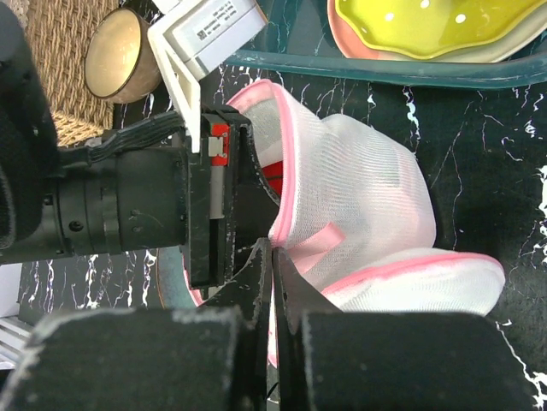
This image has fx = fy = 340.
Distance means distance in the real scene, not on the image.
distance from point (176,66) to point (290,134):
2.2 inches
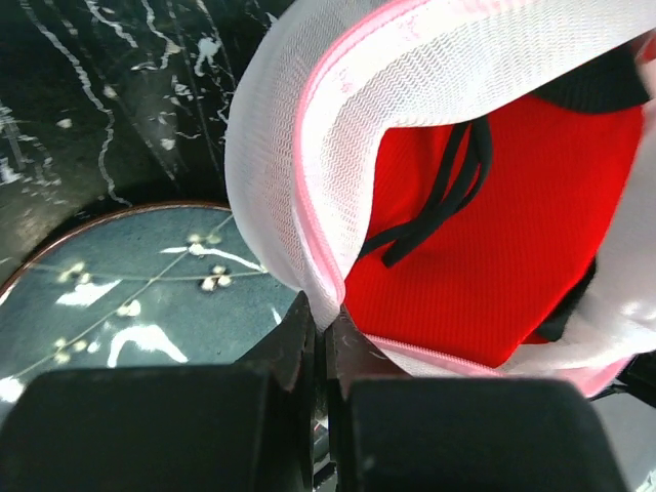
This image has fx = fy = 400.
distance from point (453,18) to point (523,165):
3.6 inches
